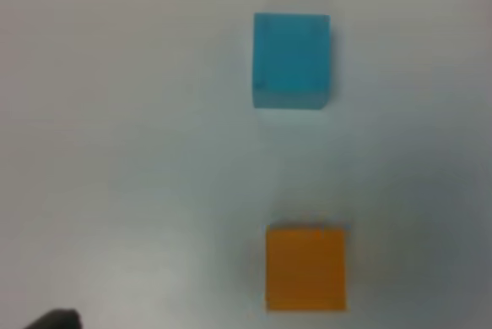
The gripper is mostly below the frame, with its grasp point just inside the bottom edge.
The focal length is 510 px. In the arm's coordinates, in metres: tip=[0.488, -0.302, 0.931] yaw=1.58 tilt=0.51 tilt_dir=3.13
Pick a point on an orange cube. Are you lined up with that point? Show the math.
Orange cube: at (305, 267)
Going straight down, the gripper lands at: (264, 291)
Error right in the image ≈ 0.020 m
Error up in the image ≈ 0.012 m
Image right, in the arm's axes = (cos(yaw), sin(yaw)) = (cos(1.58), sin(1.58)) = (-0.009, 1.000)
Image up, in the arm's axes = (-sin(yaw), cos(yaw)) = (-1.000, -0.009)
Move = error right × image right + error up × image up = 0.020 × (-0.009, 1.000) + 0.012 × (-1.000, -0.009) = (-0.012, 0.020) m
New position = tip + move = (0.488, -0.302) + (-0.012, 0.020) = (0.476, -0.282) m
Length of the move = √((-0.012)² + 0.020²) = 0.023 m
Lined up (within 0.02 m)? 0.023 ≥ 0.02, so no
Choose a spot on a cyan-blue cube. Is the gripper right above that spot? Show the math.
Cyan-blue cube: at (291, 59)
Going straight down, the gripper lands at: (264, 291)
Error right in the image ≈ 0.013 m
Error up in the image ≈ 0.114 m
Image right, in the arm's axes = (cos(yaw), sin(yaw)) = (cos(1.58), sin(1.58)) = (-0.009, 1.000)
Image up, in the arm's axes = (-sin(yaw), cos(yaw)) = (-1.000, -0.009)
Move = error right × image right + error up × image up = 0.013 × (-0.009, 1.000) + 0.114 × (-1.000, -0.009) = (-0.114, 0.012) m
New position = tip + move = (0.488, -0.302) + (-0.114, 0.012) = (0.374, -0.290) m
Length of the move = √((-0.114)² + 0.012²) = 0.115 m
Lined up (within 0.02 m)? 0.115 ≥ 0.02, so no
